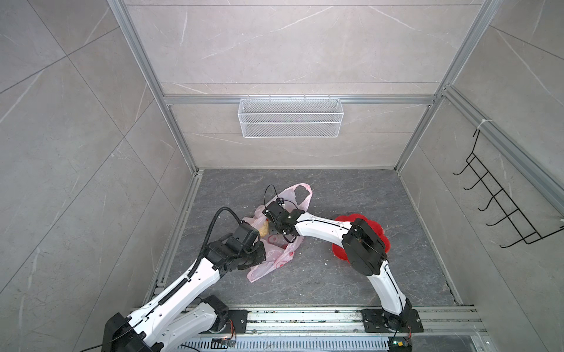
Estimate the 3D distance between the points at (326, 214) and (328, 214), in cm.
0.9
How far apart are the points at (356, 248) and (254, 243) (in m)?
0.333
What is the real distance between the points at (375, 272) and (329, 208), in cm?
52.7
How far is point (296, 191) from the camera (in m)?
1.128
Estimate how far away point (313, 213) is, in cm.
104.2
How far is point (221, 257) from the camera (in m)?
0.530
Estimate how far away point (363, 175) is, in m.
1.207
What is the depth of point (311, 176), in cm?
120.3
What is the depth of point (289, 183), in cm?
116.9
